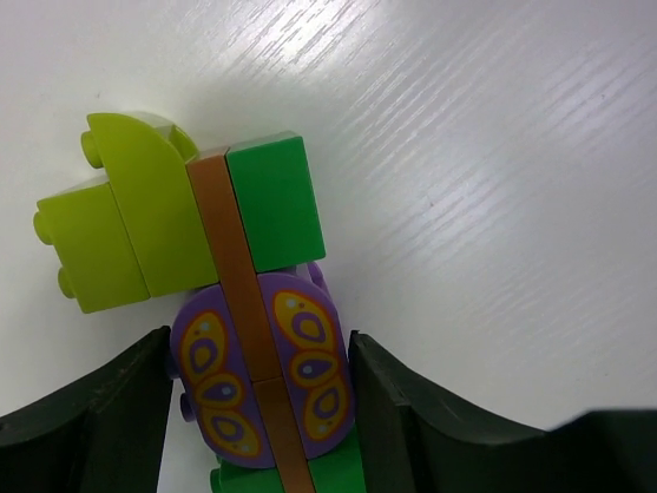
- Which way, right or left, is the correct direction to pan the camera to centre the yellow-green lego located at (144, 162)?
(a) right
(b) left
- (b) left
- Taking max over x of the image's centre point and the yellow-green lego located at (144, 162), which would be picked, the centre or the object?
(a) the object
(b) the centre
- (b) the centre
